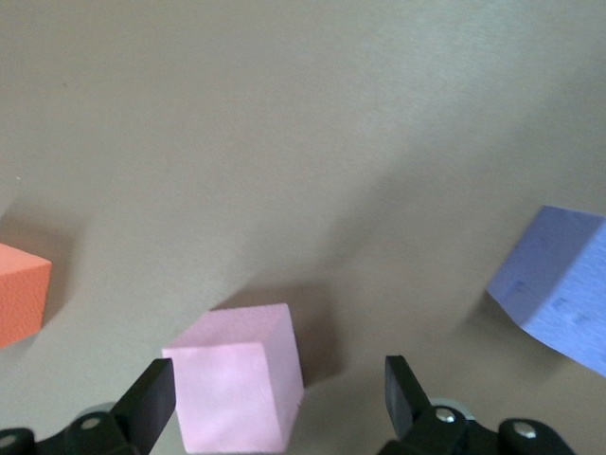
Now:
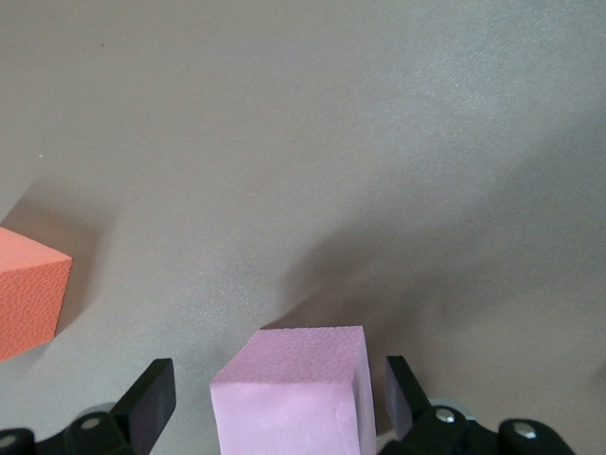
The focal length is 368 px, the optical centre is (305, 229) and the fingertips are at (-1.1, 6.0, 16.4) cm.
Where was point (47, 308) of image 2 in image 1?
[33, 305]
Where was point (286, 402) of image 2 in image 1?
[217, 360]
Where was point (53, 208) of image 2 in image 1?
[32, 221]
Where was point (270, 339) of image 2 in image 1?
[215, 318]
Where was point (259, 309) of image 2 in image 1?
[207, 295]
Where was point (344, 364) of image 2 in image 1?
[262, 330]
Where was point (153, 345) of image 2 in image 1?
[125, 330]
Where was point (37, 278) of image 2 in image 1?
[23, 280]
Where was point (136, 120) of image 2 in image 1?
[99, 145]
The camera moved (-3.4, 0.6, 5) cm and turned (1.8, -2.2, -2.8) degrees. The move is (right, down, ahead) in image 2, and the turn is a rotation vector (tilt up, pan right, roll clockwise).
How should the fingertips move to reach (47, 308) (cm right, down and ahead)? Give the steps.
In image 1: (33, 305)
Lens distortion: small
Corrected for the turn = (33, 305) rotated by (-1.8, 2.2, 2.8) degrees = (49, 302)
Parallax in y = 302 - 308 = -6 px, too small to triangulate
Estimated depth ~ 21.6 cm
Right of the camera ~ -15.3 cm
Down from the camera ~ 4.7 cm
From the fingertips = (right, down, depth) - fingertips = (-15.3, 4.7, 21.6) - (-1.1, 6.0, 16.4) = (-14.2, -1.3, 5.2) cm
If I closed now, would that point be between the fingertips? no
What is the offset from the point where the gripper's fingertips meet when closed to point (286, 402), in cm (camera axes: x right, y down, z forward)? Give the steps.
In image 1: (217, 360)
Lens distortion: small
Corrected for the turn = (217, 360) rotated by (-1.8, 2.2, 2.8) degrees = (224, 368)
Parallax in x = 224 - 286 = -62 px
Pixels from centre = 224 - 305 = -81 px
Depth = (focal length * move right - pixels from centre * move ahead) / parallax = (368 * (-3.4) - (-81) * 5) / (-62) = (-1251.2 - (-405)) / (-62) = -846.2 / (-62) = 13.6 cm
Right of the camera = (x - centre x) * depth / focal length = (286 - 305) * 13.6 / 368 = -0.7 cm
Down from the camera = (y - centre y) * depth / focal length = (402 - 229) * 13.6 / 368 = 6.4 cm
From the fingertips = (right, down, depth) - fingertips = (-0.7, 6.4, 13.6) - (-1.1, 6.0, 16.4) = (0.4, 0.4, -2.8) cm
If I closed now, would that point be between the fingertips? maybe
